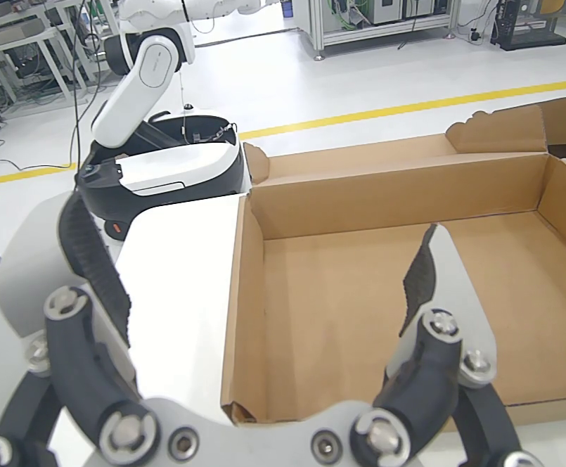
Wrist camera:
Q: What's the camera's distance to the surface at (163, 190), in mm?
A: Around 1271 millimeters.
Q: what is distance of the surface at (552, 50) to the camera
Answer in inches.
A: It's 93.8 inches away.
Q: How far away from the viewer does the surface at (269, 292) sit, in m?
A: Approximately 0.333 meters.
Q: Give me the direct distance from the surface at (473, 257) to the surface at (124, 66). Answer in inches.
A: roughly 49.6 inches
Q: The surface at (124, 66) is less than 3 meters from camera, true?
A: Yes
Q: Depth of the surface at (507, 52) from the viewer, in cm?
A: The camera is 242.4 centimeters from the surface at (507, 52).
